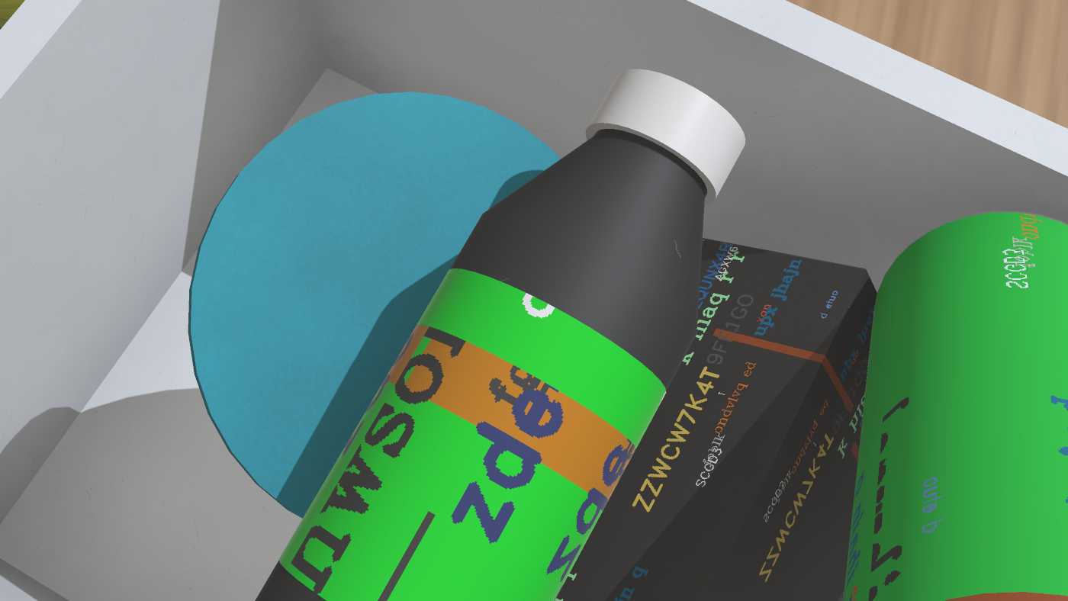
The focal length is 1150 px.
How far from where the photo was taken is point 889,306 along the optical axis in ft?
0.779

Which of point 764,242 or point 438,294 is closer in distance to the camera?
point 438,294

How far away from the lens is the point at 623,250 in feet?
0.681

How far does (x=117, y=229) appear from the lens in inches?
12.09

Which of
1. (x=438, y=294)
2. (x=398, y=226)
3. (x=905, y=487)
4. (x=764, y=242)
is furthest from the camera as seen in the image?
(x=764, y=242)

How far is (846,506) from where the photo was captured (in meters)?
0.272

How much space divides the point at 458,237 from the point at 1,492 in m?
0.160

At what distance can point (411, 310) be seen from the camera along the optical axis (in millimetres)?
246

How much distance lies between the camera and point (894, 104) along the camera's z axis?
9.65 inches

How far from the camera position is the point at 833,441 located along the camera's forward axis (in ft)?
0.852

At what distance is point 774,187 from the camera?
0.299 meters

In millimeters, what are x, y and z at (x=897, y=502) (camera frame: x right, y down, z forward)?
(55, 31, 175)

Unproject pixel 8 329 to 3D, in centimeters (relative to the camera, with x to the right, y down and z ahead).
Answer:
(-12.9, 0.7, 28.3)

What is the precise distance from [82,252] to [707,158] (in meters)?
0.168

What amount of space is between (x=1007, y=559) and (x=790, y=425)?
92 millimetres

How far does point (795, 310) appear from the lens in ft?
0.848

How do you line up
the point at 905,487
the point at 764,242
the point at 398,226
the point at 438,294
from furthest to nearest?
1. the point at 764,242
2. the point at 398,226
3. the point at 438,294
4. the point at 905,487

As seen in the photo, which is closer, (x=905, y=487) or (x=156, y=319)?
(x=905, y=487)

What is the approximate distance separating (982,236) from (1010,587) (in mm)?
105

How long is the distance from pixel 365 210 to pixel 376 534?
0.076 m

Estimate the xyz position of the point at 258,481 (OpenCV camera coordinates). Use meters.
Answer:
(-0.055, 0.036, 0.231)

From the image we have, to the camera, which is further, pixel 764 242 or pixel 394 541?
pixel 764 242

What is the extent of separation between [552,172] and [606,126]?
0.051 feet
